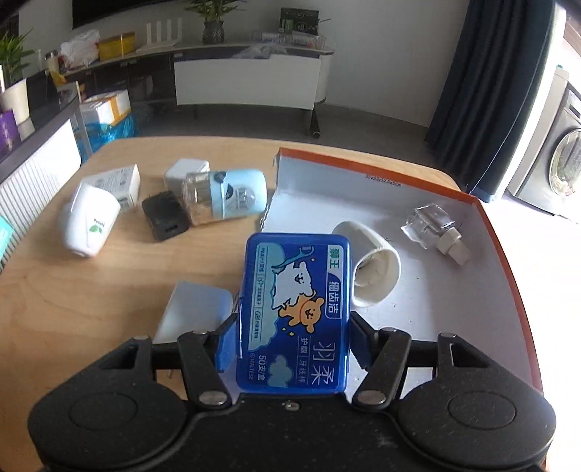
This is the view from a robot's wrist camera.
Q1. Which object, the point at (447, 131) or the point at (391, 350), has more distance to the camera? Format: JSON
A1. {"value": "point at (447, 131)"}

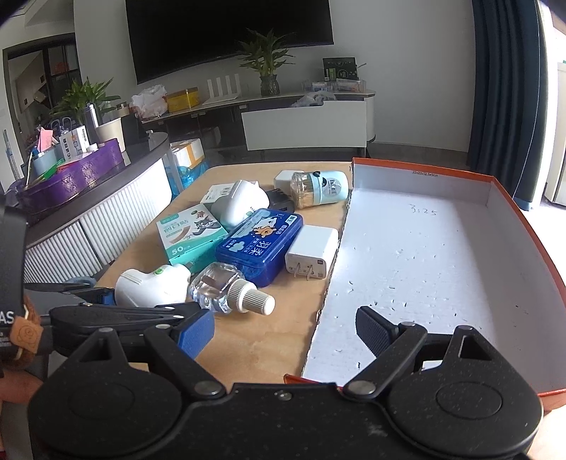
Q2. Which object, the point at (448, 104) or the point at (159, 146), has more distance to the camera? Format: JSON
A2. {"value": "point at (448, 104)"}

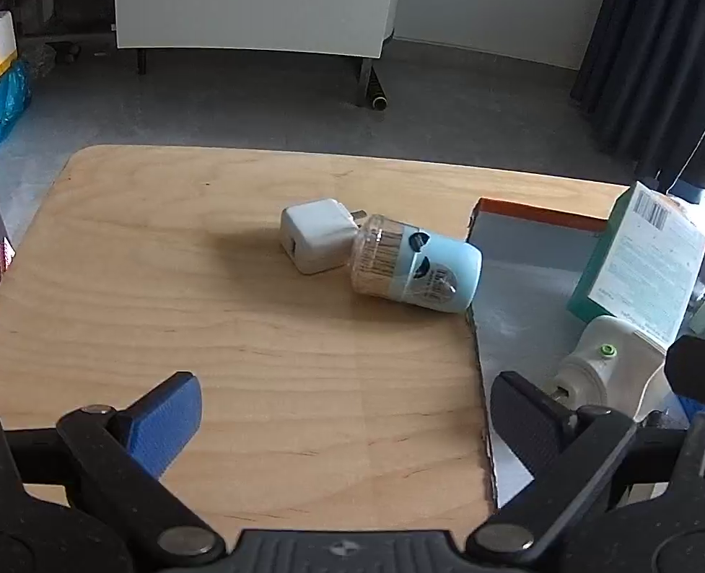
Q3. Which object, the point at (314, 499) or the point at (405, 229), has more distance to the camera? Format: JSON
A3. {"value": "point at (405, 229)"}

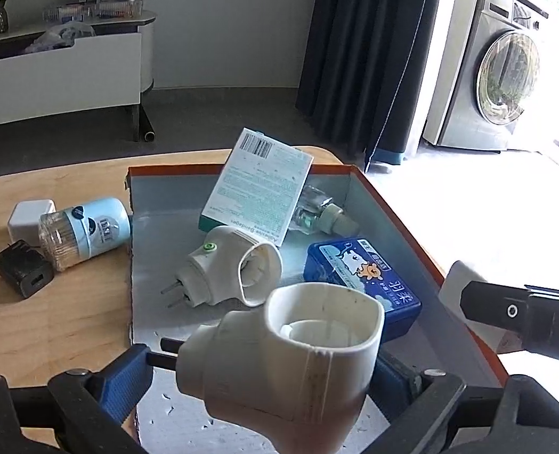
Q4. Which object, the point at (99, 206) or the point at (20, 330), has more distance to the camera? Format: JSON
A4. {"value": "point at (99, 206)"}

